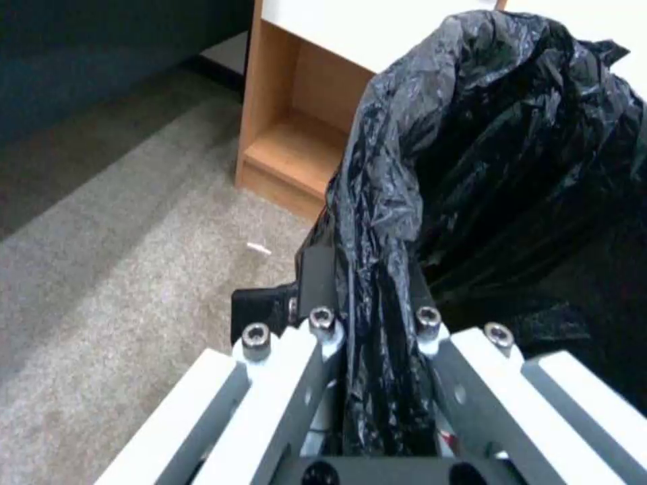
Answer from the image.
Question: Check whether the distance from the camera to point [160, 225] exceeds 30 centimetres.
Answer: yep

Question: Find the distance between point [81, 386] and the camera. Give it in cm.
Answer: The depth is 39.9 centimetres.

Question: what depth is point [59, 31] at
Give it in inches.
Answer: It's about 14.5 inches away.

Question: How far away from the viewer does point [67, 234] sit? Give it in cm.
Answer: 52.9 centimetres.

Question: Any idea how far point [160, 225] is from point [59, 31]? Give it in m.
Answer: 0.280 metres

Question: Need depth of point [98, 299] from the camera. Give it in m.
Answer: Around 0.476 metres.

